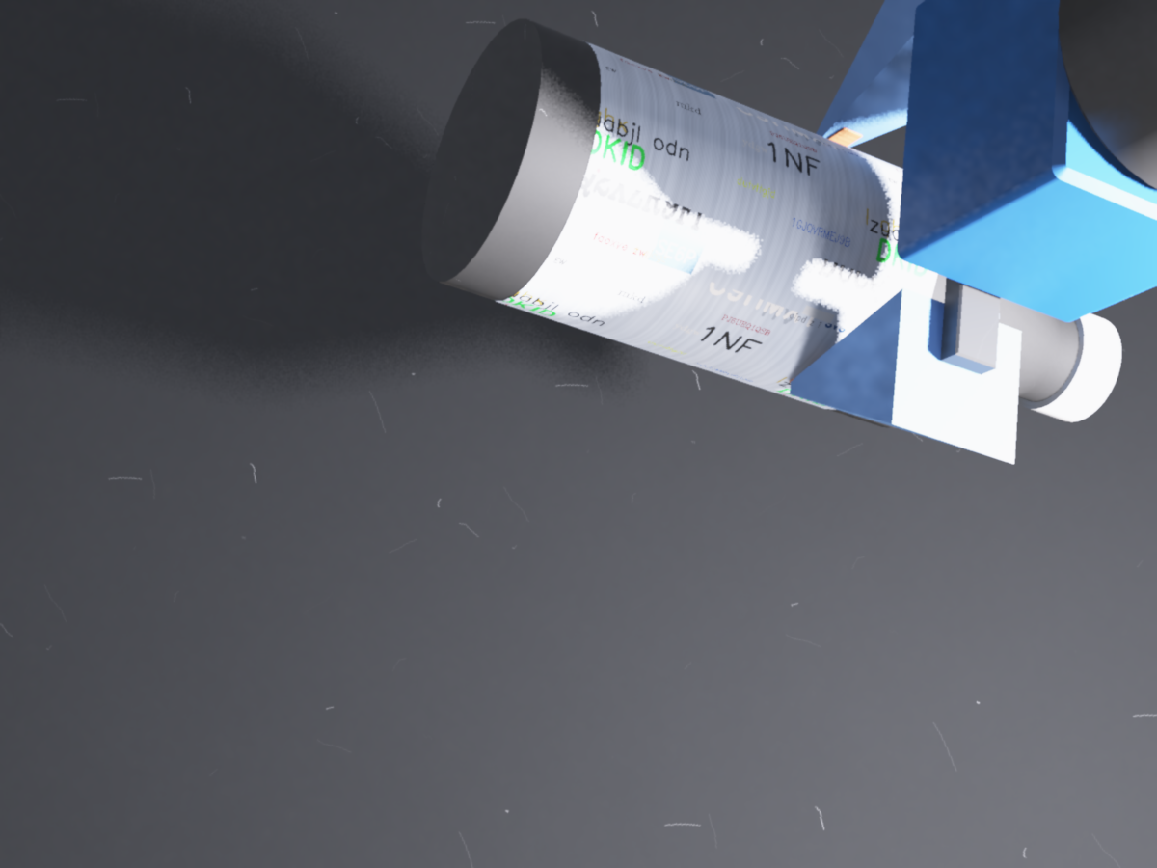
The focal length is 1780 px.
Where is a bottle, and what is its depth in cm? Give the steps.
Location: (690, 224)
Opposite edges: (642, 349), (738, 103)
Apparent size = √((738 - 642)² + (349 - 103)²) = 264 px
Actual size ≈ 6.3 cm
Depth = focal length × actual size / apparent size = 1780 × 6.3 / 264 = 42.5 cm
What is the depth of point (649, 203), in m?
0.401
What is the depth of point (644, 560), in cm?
70.3
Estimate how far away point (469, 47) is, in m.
0.798
